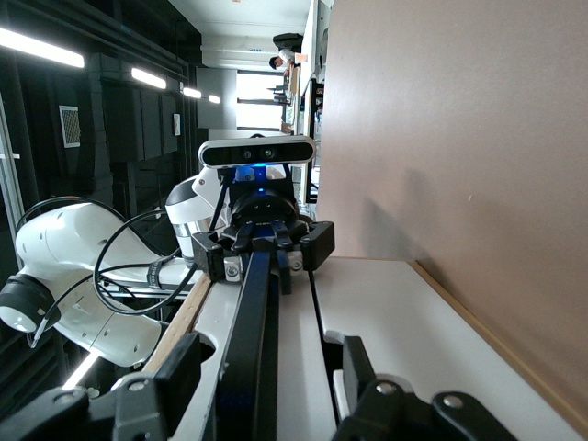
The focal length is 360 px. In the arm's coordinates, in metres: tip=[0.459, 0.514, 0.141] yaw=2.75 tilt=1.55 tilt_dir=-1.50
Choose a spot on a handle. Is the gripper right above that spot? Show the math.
Handle: pixel (249, 331)
Spot straight below the gripper: (576, 356)
Error right in the picture ≈ 0.014 m (measured parallel to the ground, though from here the point appears left of the landing spot)
Error up in the picture ≈ -0.001 m
Picture right, in the arm's axes = (cos(yaw), sin(yaw)) = (cos(2.75), sin(2.75)) = (-0.924, 0.382)
Picture up, in the arm's axes = (-sin(yaw), cos(yaw)) = (-0.382, -0.924)
Move = error right · picture right + error up · picture up = 0.014 · (-0.924, 0.382) + (-0.001) · (-0.382, -0.924) = (-0.013, 0.006) m
Goal = tip + move = (0.459, 0.514) + (-0.013, 0.006) = (0.446, 0.520) m
Distance to move = √((-0.013)² + 0.006²) = 0.014 m
Lined up (within 0.02 m)? 0.014 < 0.02, so yes
